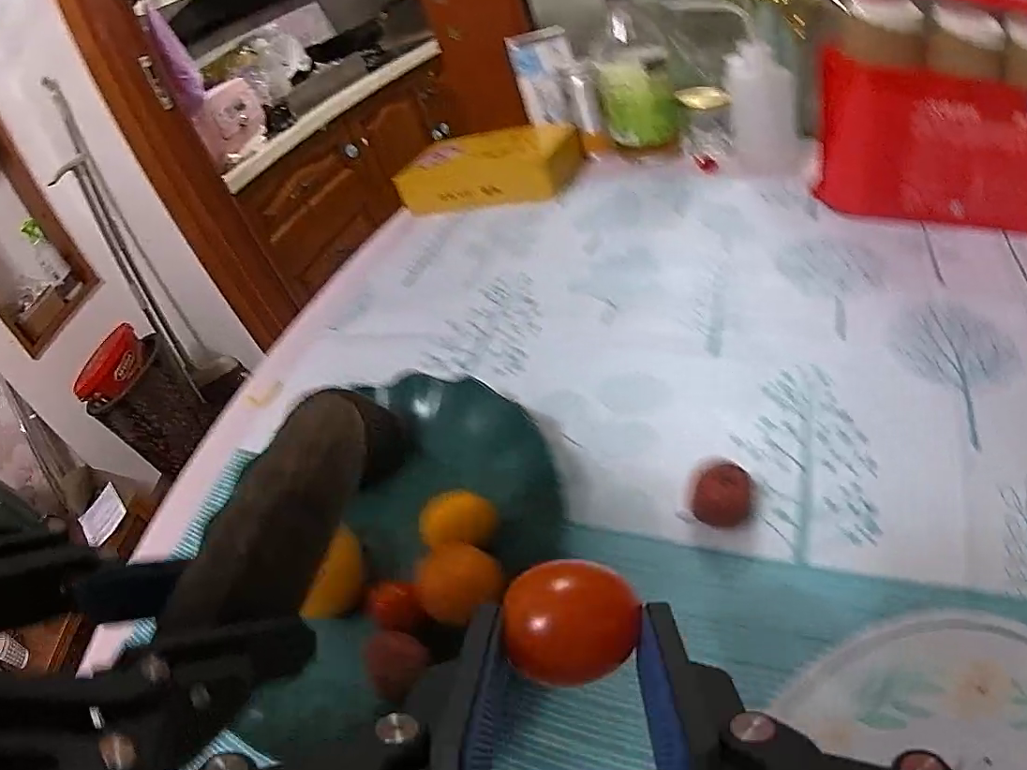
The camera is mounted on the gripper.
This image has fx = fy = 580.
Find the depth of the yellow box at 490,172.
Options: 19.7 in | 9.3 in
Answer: 19.7 in
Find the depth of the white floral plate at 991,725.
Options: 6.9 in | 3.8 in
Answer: 6.9 in
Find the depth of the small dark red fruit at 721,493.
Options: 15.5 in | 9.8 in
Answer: 9.8 in
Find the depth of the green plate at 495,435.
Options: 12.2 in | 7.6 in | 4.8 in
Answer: 12.2 in
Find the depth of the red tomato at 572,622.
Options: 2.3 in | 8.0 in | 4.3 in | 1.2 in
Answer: 4.3 in
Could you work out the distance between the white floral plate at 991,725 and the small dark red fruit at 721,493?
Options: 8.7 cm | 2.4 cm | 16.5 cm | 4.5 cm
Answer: 16.5 cm
